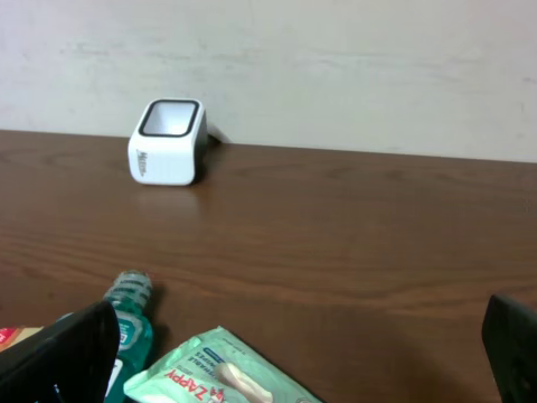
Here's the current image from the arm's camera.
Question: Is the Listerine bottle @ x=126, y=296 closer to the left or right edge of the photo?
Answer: left

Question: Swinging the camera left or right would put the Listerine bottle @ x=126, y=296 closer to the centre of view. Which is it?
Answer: left

